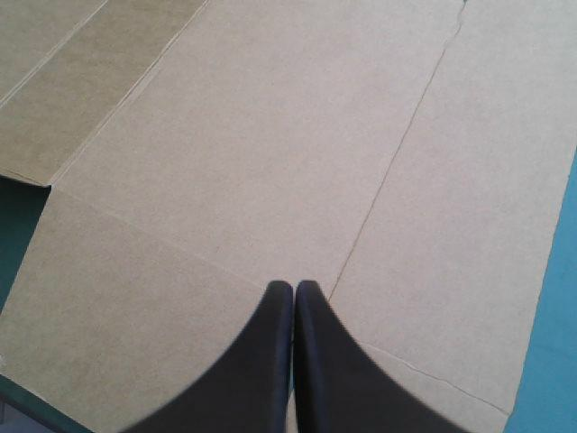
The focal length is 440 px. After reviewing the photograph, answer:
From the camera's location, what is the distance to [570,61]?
12.46 inches

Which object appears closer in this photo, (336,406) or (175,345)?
(336,406)

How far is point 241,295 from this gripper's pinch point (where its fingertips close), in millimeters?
130

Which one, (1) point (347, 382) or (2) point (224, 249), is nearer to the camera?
(1) point (347, 382)

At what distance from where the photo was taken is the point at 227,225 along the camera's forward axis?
10.55 inches

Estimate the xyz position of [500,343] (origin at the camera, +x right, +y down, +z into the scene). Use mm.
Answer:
(108, 75, 228)

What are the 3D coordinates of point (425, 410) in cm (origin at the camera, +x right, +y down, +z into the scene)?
(2.0, 3.2, 6.6)

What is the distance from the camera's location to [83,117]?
1.029 ft

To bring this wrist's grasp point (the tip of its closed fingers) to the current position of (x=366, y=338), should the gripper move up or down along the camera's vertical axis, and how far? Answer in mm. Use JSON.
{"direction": "down", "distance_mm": 42}

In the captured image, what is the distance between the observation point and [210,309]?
244 mm

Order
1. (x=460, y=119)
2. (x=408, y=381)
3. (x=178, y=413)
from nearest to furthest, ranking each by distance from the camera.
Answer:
(x=178, y=413), (x=408, y=381), (x=460, y=119)

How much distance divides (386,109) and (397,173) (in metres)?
0.051

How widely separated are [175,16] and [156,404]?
0.282 metres

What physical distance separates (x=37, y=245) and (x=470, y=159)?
27.0cm

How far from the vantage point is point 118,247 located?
0.869 ft

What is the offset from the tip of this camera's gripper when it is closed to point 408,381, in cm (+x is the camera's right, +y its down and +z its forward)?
(5.9, 6.0, 10.0)

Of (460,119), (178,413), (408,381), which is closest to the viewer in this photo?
(178,413)

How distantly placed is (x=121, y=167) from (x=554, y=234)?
0.870 ft

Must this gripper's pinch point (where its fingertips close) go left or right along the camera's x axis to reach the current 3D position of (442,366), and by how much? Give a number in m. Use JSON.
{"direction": "right", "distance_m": 0.076}

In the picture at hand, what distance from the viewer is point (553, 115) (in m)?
0.295

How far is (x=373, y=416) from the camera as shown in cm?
6.3

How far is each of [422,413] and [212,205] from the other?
22.2 centimetres

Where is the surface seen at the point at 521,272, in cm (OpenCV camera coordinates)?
(12.8, 4.2, 24.5)

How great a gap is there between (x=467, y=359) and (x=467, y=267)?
0.161ft

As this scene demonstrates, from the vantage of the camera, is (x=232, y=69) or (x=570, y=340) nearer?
(x=570, y=340)

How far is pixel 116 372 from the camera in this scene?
23.1 centimetres

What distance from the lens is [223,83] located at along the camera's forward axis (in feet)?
1.055
